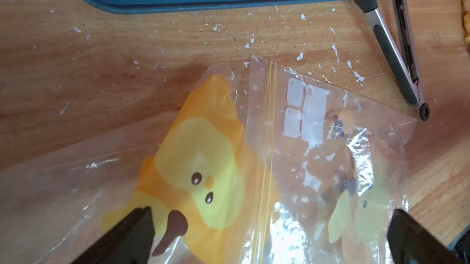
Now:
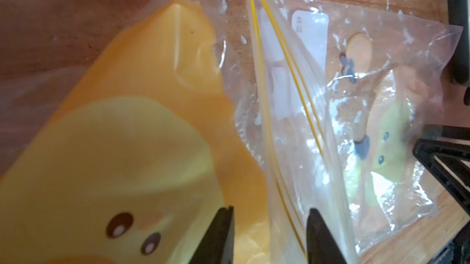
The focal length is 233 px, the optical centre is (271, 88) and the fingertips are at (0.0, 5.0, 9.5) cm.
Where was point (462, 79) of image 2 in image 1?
[413, 101]
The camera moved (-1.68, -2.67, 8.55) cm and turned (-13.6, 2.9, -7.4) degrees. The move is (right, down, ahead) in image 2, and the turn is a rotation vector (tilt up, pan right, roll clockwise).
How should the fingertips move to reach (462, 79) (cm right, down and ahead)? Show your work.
Same point in image 1: (413, 101)
Lens distortion: small
With the camera's turn undone = (413, 101) rotated by (13.6, -2.9, 7.4) degrees = (399, 63)
Shift in x = 399 - 462 = -63 px
Pixels from centre = 399 - 271 = 128 px
Depth = (focal length * move right - pixels from centre * move ahead) / shift = (233 * (-1.68) - 128 * 8.55) / (-63) = (-391.44 - 1094.4) / (-63) = -1485.84 / (-63) = 23.6 cm
Right of the camera = (x - centre x) * depth / focal length = (462 - 271) * 23.6 / 233 = 19.3 cm
Down from the camera = (y - centre y) * depth / focal length = (79 - 88) * 23.6 / 233 = -0.9 cm
From the fingertips = (right, down, depth) - fingertips = (19.3, -0.9, 23.6) - (0.0, 5.0, 9.5) = (19.3, -5.9, 14.1) cm
Between the fingers? no
